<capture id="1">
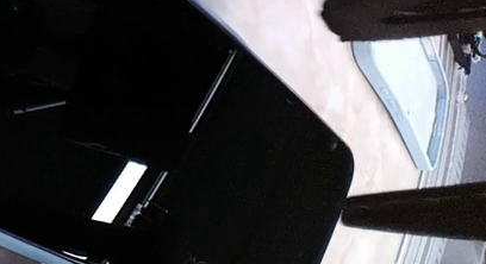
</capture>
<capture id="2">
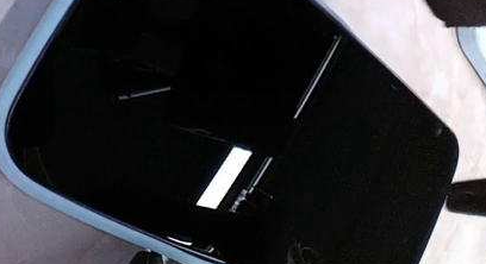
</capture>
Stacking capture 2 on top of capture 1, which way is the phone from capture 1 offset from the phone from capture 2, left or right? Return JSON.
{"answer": "left"}

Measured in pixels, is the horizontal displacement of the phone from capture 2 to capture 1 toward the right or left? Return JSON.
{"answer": "left"}

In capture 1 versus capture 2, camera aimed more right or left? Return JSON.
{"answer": "right"}

